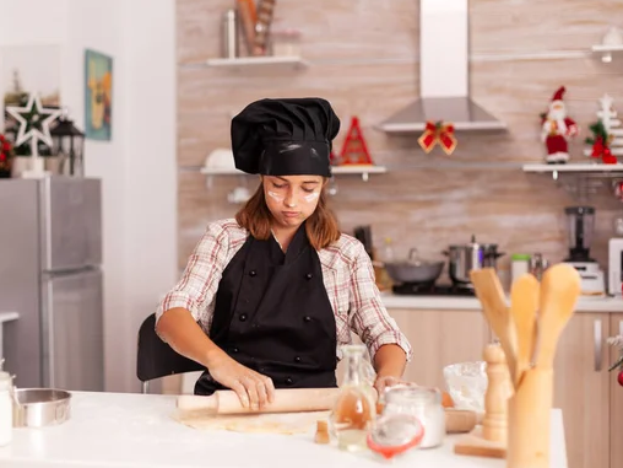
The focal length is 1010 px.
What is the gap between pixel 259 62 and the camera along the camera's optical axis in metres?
4.97

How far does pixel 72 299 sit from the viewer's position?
4.37 meters

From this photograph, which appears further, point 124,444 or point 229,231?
point 229,231

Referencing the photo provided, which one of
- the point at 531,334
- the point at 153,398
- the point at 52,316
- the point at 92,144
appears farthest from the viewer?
the point at 92,144

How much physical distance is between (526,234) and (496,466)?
3.29 m

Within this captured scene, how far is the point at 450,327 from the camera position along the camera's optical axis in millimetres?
4486

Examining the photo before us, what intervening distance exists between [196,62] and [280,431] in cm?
357

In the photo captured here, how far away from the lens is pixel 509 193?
16.3 ft

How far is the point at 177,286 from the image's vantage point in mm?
2517

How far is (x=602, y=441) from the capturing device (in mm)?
4320

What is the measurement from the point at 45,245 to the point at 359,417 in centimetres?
265

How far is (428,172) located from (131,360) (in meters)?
1.85

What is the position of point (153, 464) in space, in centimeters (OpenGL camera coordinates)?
(-28, -40, -177)

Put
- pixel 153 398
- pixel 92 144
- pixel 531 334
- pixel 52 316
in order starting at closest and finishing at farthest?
pixel 531 334 → pixel 153 398 → pixel 52 316 → pixel 92 144

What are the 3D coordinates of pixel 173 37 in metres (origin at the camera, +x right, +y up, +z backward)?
(-0.73, 1.03, -5.30)

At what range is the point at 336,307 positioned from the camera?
2606 millimetres

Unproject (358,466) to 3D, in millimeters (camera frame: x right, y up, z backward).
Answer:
(82, -401, -1746)

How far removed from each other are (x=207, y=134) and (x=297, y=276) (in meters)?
2.81

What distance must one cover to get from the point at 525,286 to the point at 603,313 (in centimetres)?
279

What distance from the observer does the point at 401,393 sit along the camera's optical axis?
182 centimetres

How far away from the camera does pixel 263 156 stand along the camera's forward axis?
247 centimetres

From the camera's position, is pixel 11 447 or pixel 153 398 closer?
pixel 11 447

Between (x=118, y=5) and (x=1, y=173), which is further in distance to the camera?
(x=118, y=5)
